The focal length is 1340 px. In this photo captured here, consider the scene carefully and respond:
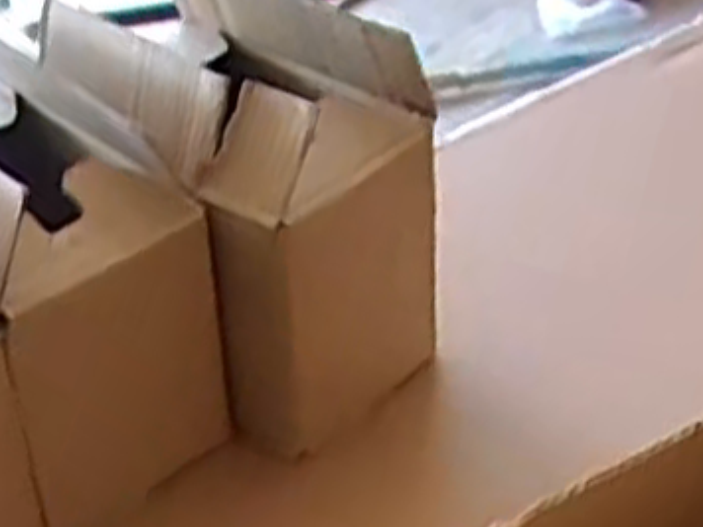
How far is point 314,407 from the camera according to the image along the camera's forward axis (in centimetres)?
78.3

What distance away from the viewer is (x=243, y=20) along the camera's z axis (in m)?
0.846

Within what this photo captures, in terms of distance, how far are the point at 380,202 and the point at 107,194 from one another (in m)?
0.163

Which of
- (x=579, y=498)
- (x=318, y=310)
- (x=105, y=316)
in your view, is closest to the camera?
(x=579, y=498)

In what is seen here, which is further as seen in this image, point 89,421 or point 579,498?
point 89,421

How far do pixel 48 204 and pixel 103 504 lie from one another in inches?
7.04

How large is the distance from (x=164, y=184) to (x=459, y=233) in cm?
52.8

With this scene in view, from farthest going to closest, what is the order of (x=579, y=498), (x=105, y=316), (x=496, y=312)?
(x=496, y=312), (x=105, y=316), (x=579, y=498)

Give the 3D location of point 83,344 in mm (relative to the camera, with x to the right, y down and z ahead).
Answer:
(-139, 42, 685)

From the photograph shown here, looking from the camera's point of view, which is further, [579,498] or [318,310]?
[318,310]

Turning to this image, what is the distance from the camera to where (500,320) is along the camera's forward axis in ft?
4.576

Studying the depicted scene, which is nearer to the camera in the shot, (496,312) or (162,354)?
(162,354)

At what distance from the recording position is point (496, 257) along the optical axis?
1.257 metres

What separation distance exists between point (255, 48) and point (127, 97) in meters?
0.154

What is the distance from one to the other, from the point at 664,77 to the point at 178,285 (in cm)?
61.3

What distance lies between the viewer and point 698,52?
3.931 feet

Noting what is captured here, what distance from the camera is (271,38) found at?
83.7 centimetres

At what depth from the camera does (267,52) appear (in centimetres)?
86.2

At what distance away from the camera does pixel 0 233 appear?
0.626 m

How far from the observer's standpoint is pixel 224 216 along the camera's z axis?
27.90 inches

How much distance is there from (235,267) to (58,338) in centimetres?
10.6

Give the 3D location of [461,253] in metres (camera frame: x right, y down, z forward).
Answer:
(0.099, -0.009, 1.239)

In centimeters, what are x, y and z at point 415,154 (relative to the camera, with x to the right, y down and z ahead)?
(3.7, -6.2, 78.5)
